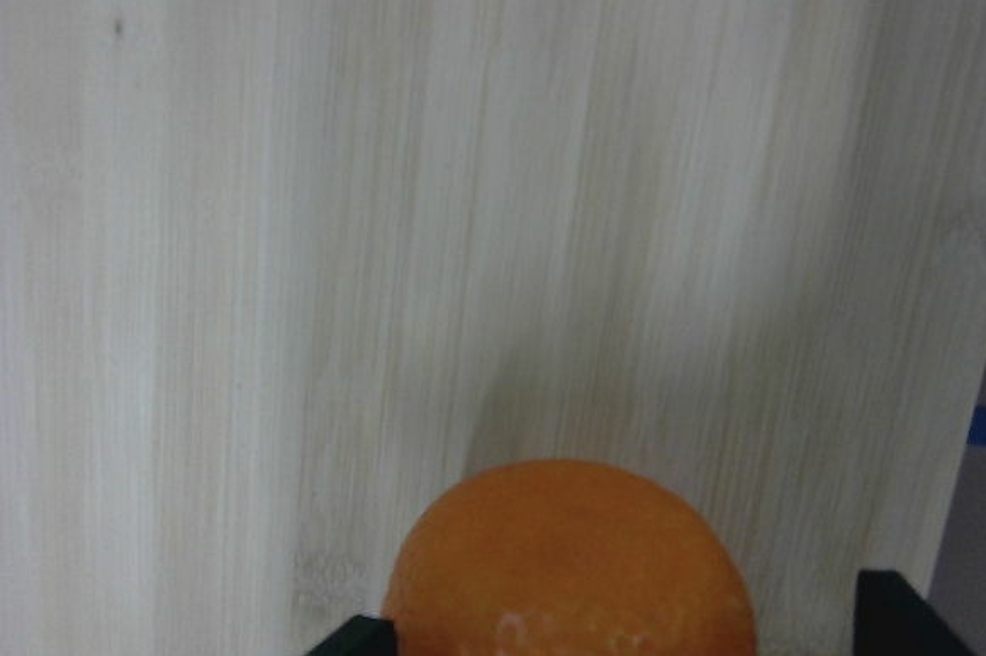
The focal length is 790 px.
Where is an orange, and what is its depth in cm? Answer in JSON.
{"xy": [577, 599], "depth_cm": 11.9}
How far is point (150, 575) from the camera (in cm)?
19.7
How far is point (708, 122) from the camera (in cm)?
15.3
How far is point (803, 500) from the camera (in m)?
0.168
